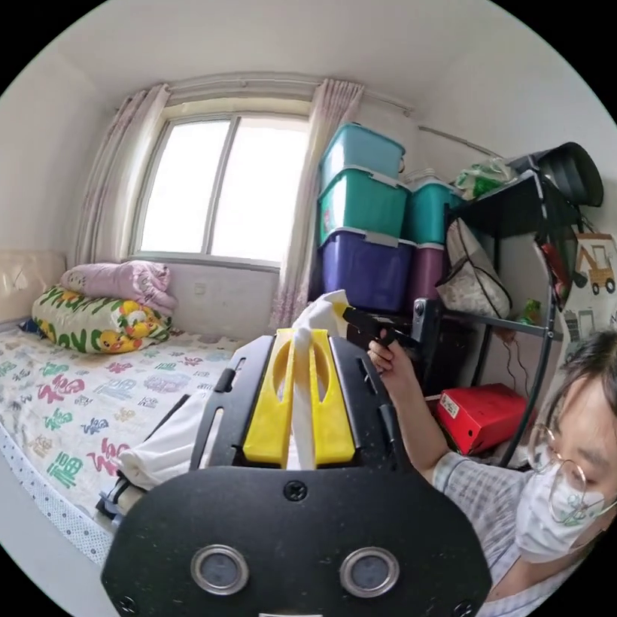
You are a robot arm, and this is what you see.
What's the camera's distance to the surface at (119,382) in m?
approximately 0.72m

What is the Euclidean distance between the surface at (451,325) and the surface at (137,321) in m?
approximately 2.12m

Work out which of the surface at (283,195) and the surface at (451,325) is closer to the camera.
the surface at (451,325)

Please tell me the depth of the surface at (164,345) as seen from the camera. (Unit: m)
approximately 1.37m

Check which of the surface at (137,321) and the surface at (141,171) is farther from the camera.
the surface at (141,171)

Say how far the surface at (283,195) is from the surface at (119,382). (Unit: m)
approximately 2.06m

